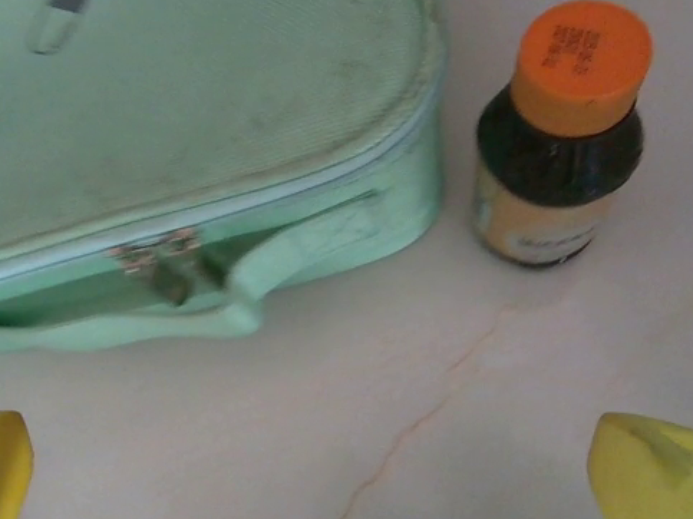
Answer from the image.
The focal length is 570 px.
Give the depth of the small dark bottle seen at (x=558, y=132) relative to the camera. Maybe 145 mm.
Say whether the spot at pixel (x=337, y=204) is located less than 310 mm from the camera that shot this. Yes.
For this image, is the camera closer to the spot at pixel (x=19, y=446) or not, when compared with the spot at pixel (x=135, y=372)? Yes.
Determine the distance from the spot at pixel (x=359, y=405) to the small dark bottle seen at (x=558, y=132). 120 mm
